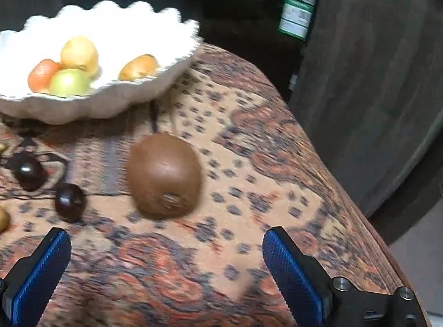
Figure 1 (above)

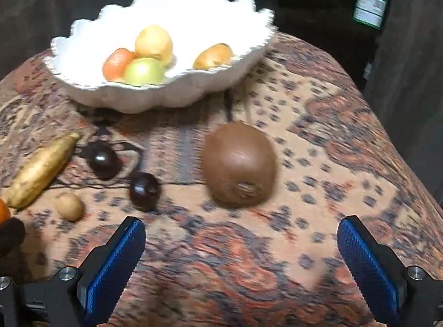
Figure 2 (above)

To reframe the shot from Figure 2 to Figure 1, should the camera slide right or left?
right
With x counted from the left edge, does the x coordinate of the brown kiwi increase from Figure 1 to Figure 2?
yes
